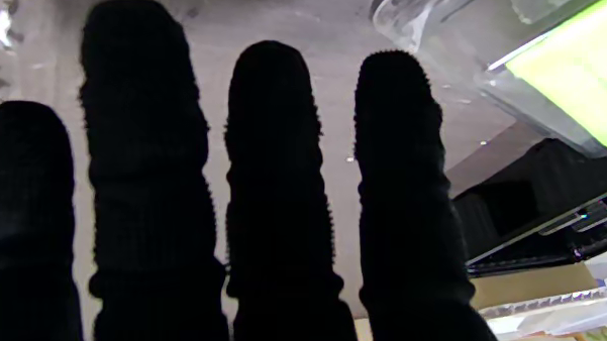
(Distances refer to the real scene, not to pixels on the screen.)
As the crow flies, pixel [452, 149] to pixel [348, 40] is 12.2 cm.
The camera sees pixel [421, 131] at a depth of 11.8 cm.
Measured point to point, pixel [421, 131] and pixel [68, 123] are 11.0 cm apart.
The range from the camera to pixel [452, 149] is 27.0 cm.
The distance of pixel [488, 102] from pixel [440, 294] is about 13.5 cm.
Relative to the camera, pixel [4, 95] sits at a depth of 14.7 cm.
